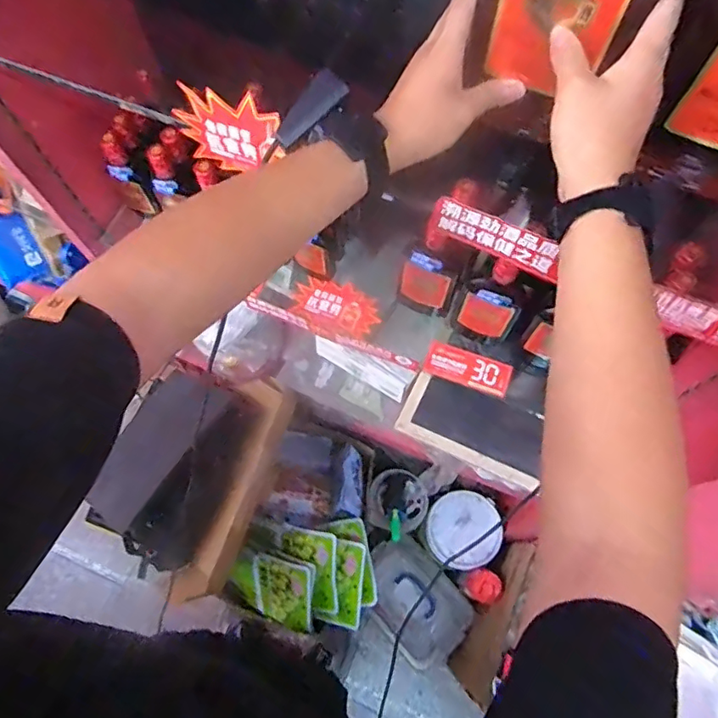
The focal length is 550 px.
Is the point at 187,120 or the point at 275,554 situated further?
the point at 275,554

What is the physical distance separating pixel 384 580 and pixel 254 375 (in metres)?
0.607

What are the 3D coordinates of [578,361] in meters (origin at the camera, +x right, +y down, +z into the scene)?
(0.138, 0.001, 0.345)

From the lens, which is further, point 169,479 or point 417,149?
point 169,479

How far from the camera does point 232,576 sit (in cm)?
109.2

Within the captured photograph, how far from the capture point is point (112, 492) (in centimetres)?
113.8

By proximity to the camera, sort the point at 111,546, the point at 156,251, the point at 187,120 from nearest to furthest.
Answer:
1. the point at 156,251
2. the point at 187,120
3. the point at 111,546

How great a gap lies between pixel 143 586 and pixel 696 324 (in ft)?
4.627

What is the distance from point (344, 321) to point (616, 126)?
1.640 feet

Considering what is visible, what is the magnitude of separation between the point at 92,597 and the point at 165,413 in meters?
0.593

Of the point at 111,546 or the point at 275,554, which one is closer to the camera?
the point at 275,554

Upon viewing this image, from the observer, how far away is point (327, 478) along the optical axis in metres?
1.160

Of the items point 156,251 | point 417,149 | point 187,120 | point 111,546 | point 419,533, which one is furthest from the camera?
point 111,546

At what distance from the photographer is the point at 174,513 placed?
3.635ft

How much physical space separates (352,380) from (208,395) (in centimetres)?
38.4

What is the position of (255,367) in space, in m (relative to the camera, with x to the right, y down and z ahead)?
(-0.201, 0.016, 1.068)

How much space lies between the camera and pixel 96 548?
1405mm

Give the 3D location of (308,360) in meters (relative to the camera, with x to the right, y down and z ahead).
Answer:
(-0.084, 0.002, 0.912)

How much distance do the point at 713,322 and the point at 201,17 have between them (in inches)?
30.98

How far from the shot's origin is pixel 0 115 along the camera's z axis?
0.645 meters

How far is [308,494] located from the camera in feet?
3.722

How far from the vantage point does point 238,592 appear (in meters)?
1.099

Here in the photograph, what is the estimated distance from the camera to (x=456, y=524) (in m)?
1.207
